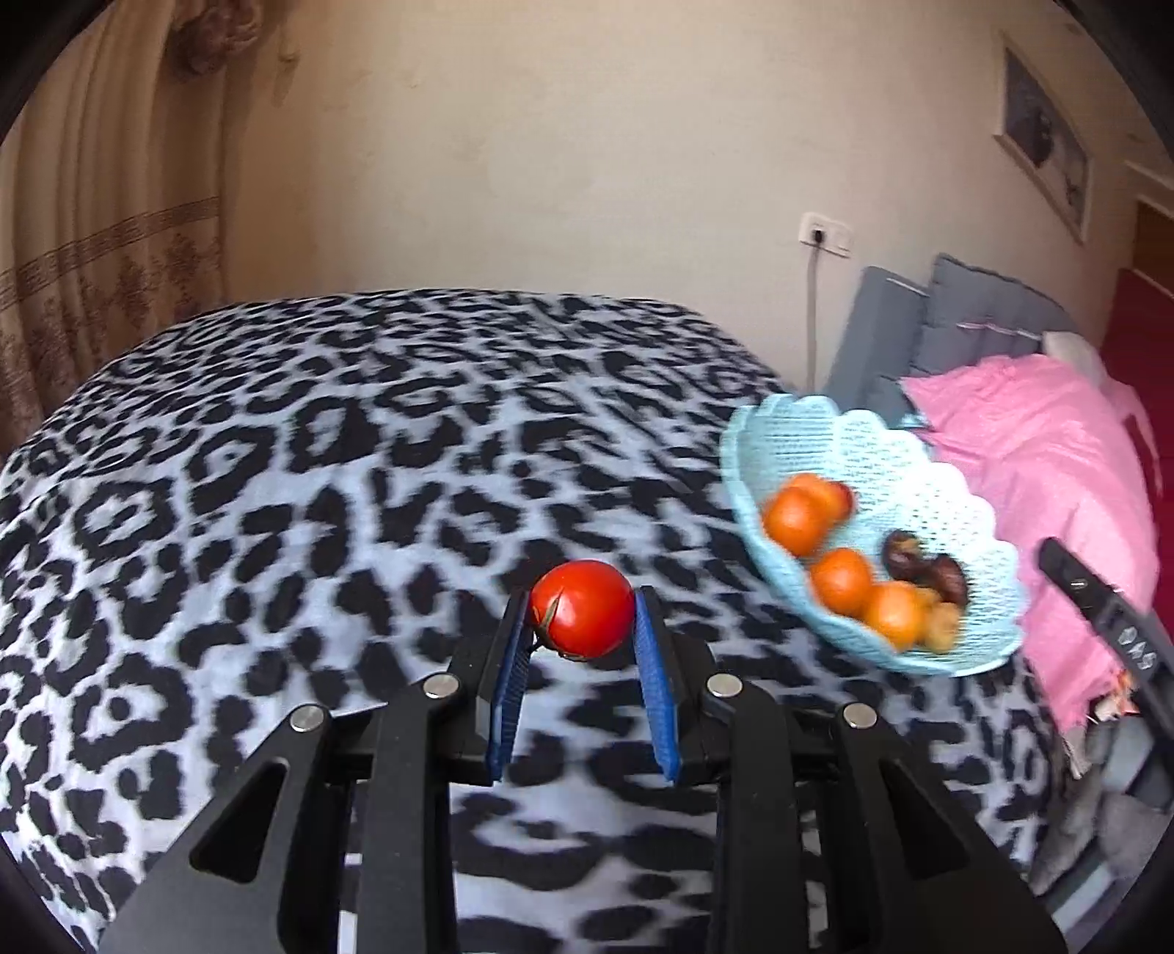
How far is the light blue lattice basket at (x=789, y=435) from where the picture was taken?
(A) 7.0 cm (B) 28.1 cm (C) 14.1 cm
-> B
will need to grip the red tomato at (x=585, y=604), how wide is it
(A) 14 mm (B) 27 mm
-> B
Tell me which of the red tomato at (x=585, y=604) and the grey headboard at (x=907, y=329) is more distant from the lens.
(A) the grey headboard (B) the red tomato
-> A
